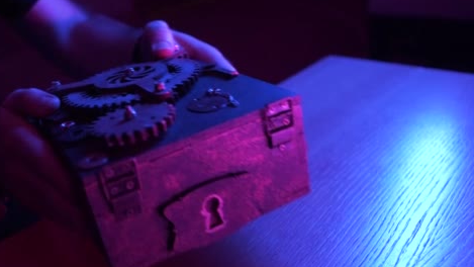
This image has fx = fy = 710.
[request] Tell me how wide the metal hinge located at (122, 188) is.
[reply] Just about 1.1 in.
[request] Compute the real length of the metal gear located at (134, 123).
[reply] Around 2.5 in long.
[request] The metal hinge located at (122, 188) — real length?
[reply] My estimate is 1.6 in.
